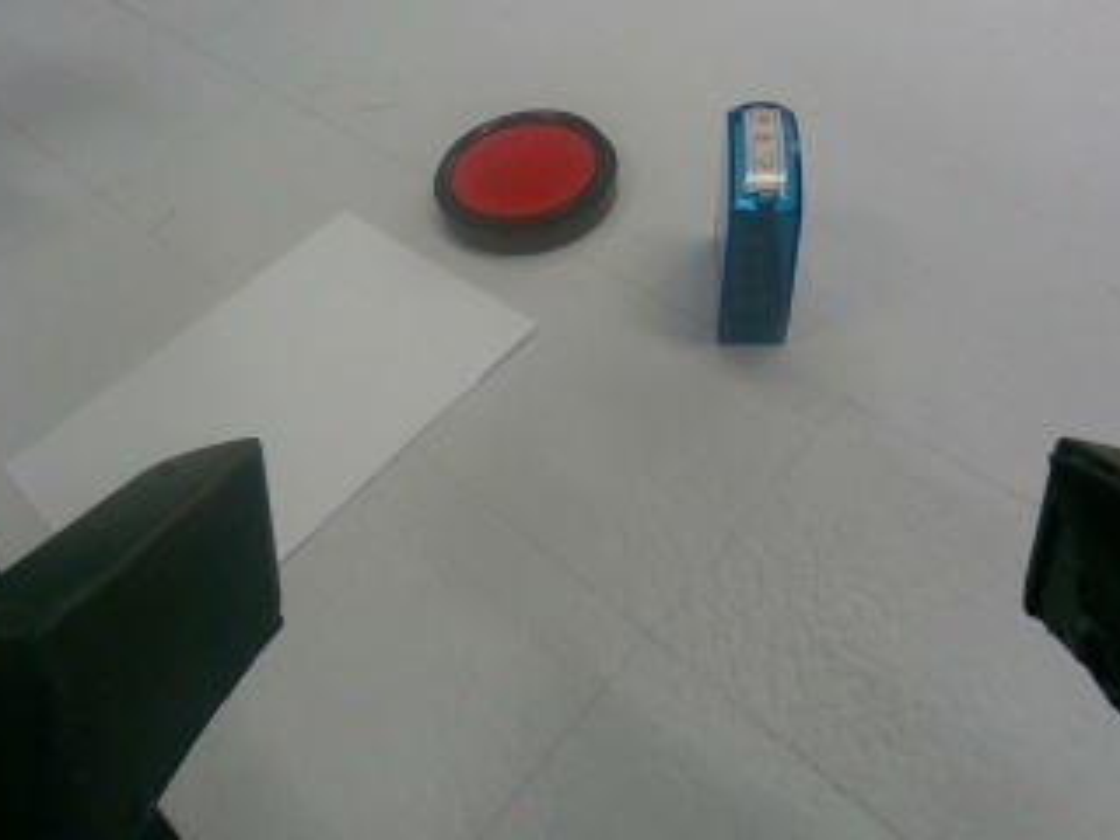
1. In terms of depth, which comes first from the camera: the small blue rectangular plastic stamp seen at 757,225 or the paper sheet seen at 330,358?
The small blue rectangular plastic stamp is closer.
